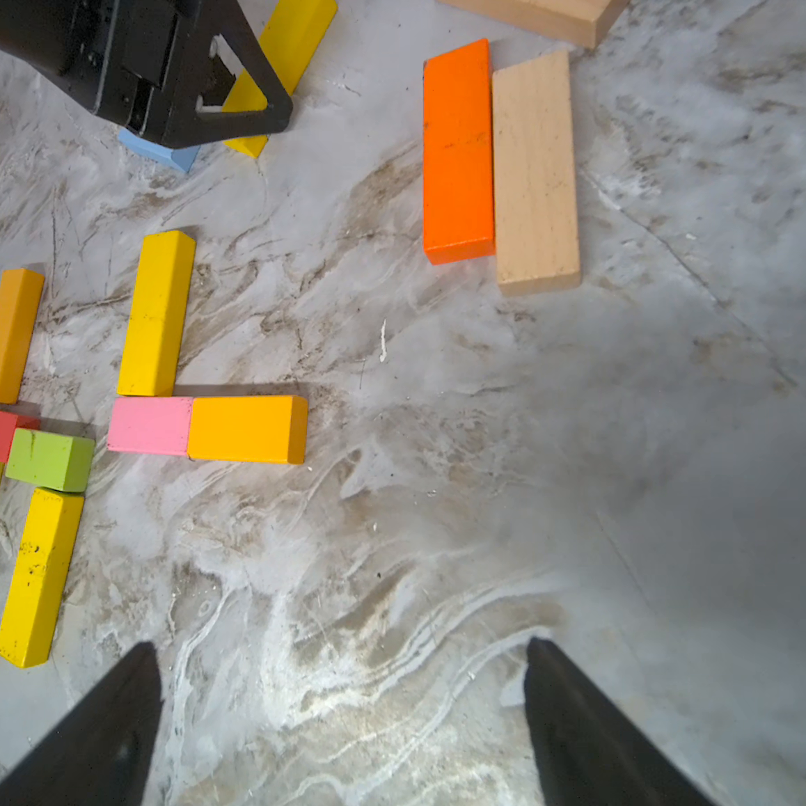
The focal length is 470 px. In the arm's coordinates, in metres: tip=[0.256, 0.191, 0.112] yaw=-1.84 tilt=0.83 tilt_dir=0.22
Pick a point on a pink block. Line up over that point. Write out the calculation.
Pink block: pixel (147, 429)
Spot straight below the gripper: (465, 601)
Offset right in the picture ≈ -0.159 m
Offset up in the picture ≈ 0.071 m
Picture right, in the arm's axes = (cos(yaw), sin(yaw)) = (cos(-1.84), sin(-1.84)) = (-0.266, -0.964)
Picture up, in the arm's axes = (-sin(yaw), cos(yaw)) = (0.964, -0.266)
Move = offset right · picture right + offset up · picture up = -0.159 · (-0.266, -0.964) + 0.071 · (0.964, -0.266) = (0.111, 0.134) m
Target = tip + move = (0.256, 0.191) + (0.111, 0.134) = (0.367, 0.325) m
Distance to move = √(0.111² + 0.134²) = 0.174 m
Already lined up (within 0.02 m)? 0.174 ≥ 0.02, so no
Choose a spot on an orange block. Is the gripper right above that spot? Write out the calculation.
Orange block: pixel (459, 101)
Spot straight below the gripper: (465, 601)
Offset right in the picture ≈ 0.013 m
Offset up in the picture ≈ 0.191 m
Picture right, in the arm's axes = (cos(yaw), sin(yaw)) = (cos(-1.84), sin(-1.84)) = (-0.266, -0.964)
Picture up, in the arm's axes = (-sin(yaw), cos(yaw)) = (0.964, -0.266)
Move = offset right · picture right + offset up · picture up = 0.013 · (-0.266, -0.964) + 0.191 · (0.964, -0.266) = (0.181, -0.063) m
Target = tip + move = (0.256, 0.191) + (0.181, -0.063) = (0.437, 0.128) m
Distance to move = √(0.181² + (-0.063)²) = 0.192 m
Lined up (within 0.02 m)? 0.192 ≥ 0.02, so no
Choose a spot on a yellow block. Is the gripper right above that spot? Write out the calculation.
Yellow block: pixel (147, 372)
Spot straight below the gripper: (465, 601)
Offset right in the picture ≈ -0.162 m
Offset up in the picture ≈ 0.102 m
Picture right, in the arm's axes = (cos(yaw), sin(yaw)) = (cos(-1.84), sin(-1.84)) = (-0.266, -0.964)
Picture up, in the arm's axes = (-sin(yaw), cos(yaw)) = (0.964, -0.266)
Move = offset right · picture right + offset up · picture up = -0.162 · (-0.266, -0.964) + 0.102 · (0.964, -0.266) = (0.141, 0.129) m
Target = tip + move = (0.256, 0.191) + (0.141, 0.129) = (0.397, 0.320) m
Distance to move = √(0.141² + 0.129²) = 0.191 m
Lined up (within 0.02 m)? 0.191 ≥ 0.02, so no
